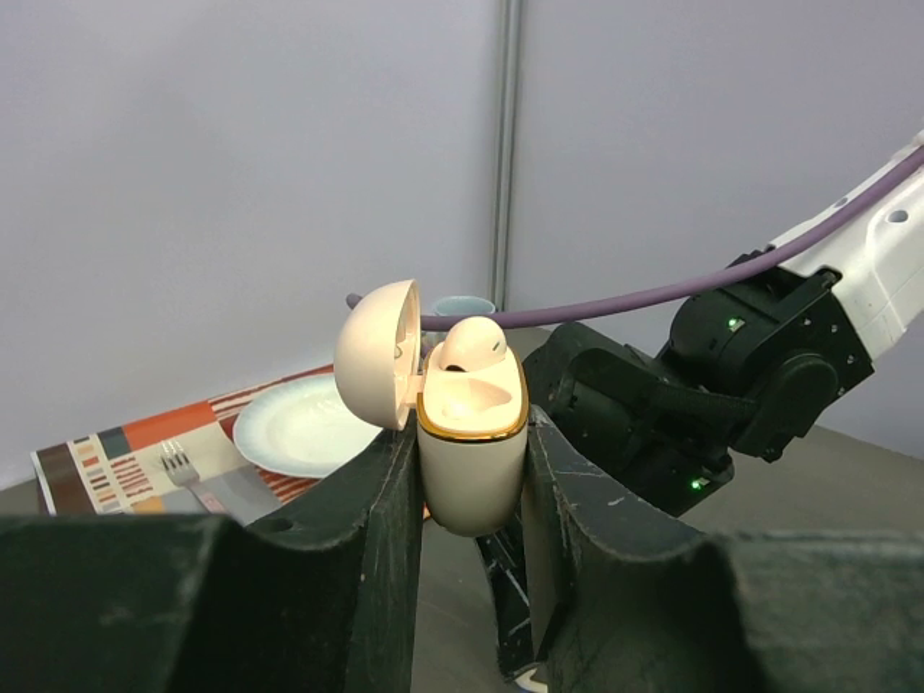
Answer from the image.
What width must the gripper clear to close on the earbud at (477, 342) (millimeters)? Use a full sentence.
The real-world width of the earbud at (477, 342) is close to 14 mm.
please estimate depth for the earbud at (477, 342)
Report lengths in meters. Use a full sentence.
The z-distance from the camera to the earbud at (477, 342) is 0.127 m.
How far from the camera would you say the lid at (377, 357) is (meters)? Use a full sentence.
Looking through the camera, the lid at (377, 357) is about 0.103 m away.
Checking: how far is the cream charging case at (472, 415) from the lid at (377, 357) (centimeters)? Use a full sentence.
Taking depth into account, the cream charging case at (472, 415) and the lid at (377, 357) are 2.1 cm apart.
